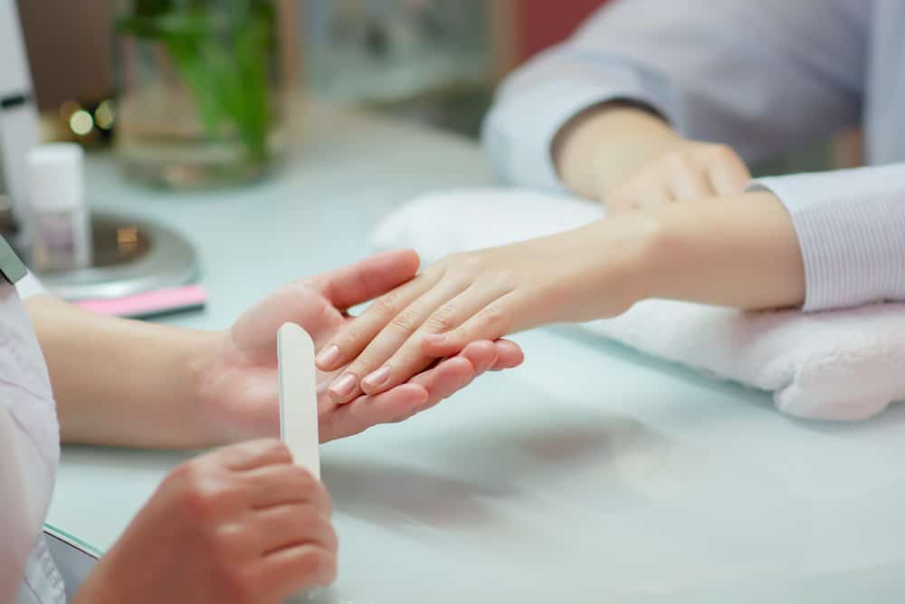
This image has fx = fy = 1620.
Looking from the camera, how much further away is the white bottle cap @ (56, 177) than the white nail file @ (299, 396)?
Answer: 0.35 metres
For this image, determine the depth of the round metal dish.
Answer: 1.26 metres
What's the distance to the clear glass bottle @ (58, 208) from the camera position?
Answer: 1.24 metres
